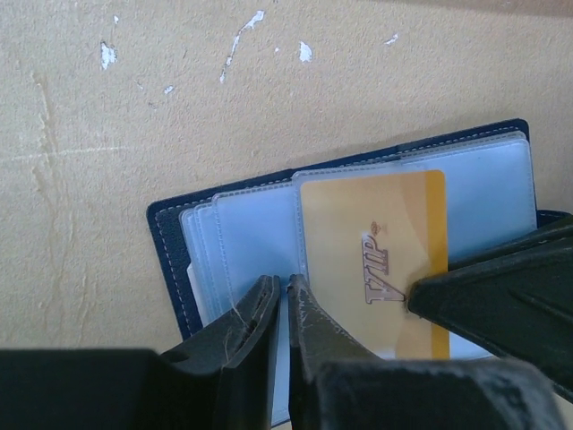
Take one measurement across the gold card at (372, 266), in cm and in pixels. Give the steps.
Actual size ≈ 5.4 cm
Endpoints: (308, 269), (447, 264)
Apparent size = √((447 − 308)² + (269 − 264)²) = 139 px
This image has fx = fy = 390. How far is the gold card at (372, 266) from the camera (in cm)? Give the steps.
Distance from the camera = focal length × actual size / apparent size = 390 × 5.4 / 139 = 15.2 cm
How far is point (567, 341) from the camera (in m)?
0.12
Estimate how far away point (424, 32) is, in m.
0.16
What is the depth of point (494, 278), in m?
0.13
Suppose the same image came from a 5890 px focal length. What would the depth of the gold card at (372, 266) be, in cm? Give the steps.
Distance from the camera = focal length × actual size / apparent size = 5890 × 5.4 / 139 = 228.8 cm
